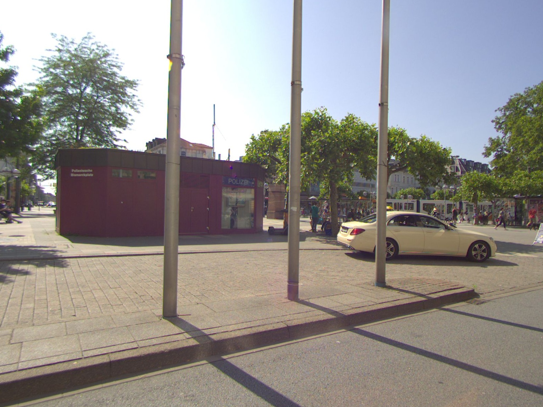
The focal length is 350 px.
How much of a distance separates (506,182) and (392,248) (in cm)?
2679

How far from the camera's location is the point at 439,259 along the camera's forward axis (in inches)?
426

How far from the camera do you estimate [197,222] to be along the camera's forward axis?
605 inches

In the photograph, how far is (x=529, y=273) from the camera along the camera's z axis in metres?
8.59

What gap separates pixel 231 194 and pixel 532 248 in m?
12.6

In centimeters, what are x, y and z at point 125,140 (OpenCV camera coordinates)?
(-1963, -818, 4566)

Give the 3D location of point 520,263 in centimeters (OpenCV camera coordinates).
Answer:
(716, 166, 1047)

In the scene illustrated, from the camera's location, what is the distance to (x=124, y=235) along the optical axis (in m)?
12.9

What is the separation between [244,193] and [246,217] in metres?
1.18

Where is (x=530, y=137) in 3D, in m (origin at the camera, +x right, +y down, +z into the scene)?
(25.92, -6.34, 36.49)

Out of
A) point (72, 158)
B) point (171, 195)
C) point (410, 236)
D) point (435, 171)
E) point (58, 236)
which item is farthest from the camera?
point (435, 171)

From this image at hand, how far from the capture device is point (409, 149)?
17.4 metres

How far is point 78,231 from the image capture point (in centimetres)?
1308

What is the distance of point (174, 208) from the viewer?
4.43m

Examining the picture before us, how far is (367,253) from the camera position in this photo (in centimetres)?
1139

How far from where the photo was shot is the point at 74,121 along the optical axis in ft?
133

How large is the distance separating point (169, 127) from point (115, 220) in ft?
34.1

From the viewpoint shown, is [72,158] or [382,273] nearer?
[382,273]

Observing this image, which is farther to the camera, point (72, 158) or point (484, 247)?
point (72, 158)

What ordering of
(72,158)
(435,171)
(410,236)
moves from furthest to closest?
1. (435,171)
2. (72,158)
3. (410,236)

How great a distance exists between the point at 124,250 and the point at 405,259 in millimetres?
8062

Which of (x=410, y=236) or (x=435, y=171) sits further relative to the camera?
(x=435, y=171)

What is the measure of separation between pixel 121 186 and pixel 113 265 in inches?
259
